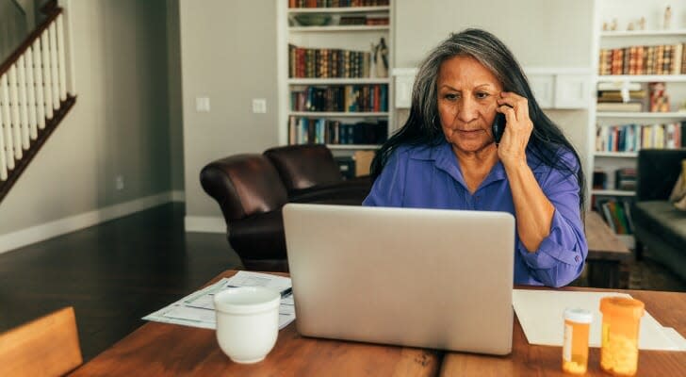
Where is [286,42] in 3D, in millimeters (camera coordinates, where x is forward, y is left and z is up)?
(5816, 523, 1358)

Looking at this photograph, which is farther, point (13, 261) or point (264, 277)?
point (13, 261)

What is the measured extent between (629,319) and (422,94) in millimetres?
895

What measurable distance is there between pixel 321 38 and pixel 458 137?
15.7 feet

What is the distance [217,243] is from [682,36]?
14.1 ft

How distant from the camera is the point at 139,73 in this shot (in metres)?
7.02

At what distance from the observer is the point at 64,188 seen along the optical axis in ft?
18.8

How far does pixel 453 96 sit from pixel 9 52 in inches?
218

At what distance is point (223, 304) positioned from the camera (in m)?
0.92

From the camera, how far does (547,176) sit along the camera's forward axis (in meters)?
1.46

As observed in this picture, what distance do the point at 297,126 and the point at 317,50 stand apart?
74 cm

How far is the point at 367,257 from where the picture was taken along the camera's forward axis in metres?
0.93

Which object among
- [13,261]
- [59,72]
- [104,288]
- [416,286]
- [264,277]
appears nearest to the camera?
[416,286]

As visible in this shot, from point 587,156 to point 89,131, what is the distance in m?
4.63

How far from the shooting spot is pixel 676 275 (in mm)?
4297

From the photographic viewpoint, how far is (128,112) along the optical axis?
6812 mm

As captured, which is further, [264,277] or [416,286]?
[264,277]

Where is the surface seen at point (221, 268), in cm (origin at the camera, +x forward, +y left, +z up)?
(442, 86, -56)

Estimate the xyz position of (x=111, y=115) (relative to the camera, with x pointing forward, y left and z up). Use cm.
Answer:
(648, 240, 76)

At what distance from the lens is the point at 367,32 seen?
5.96 metres

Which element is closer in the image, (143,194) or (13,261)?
(13,261)

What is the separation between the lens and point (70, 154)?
19.1 ft

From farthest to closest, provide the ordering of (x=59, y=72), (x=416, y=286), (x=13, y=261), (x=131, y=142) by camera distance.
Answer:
(x=131, y=142) > (x=59, y=72) > (x=13, y=261) > (x=416, y=286)
